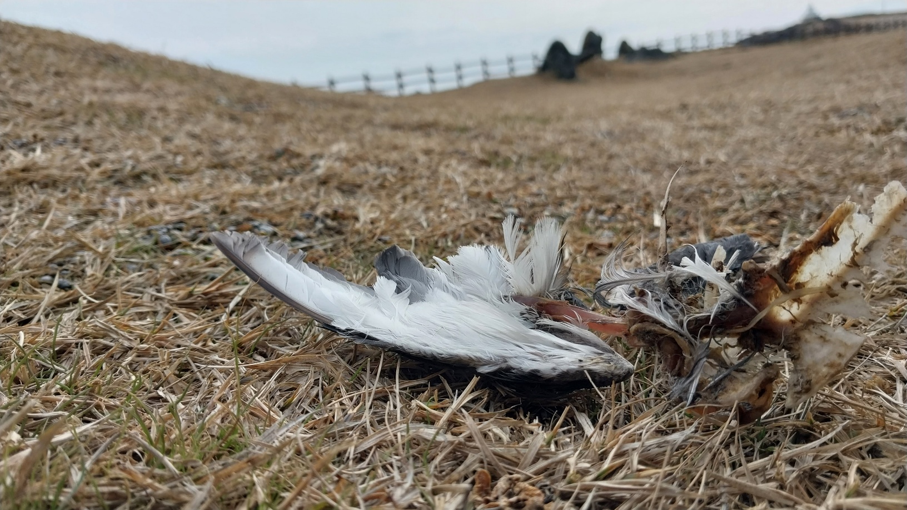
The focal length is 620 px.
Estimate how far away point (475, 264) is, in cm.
22.2
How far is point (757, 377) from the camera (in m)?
0.169
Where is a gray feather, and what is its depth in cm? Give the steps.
Pixel: (404, 272)
Endpoints: (381, 252), (427, 292)
Size in the image = √((427 − 381)² + (292 − 252)²) = 61 px
Physical size ≈ 2.4 cm
Depth = focal length × physical size ÷ size in the image = 620 × 2.4 ÷ 61 = 24.4 cm
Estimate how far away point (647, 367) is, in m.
0.212
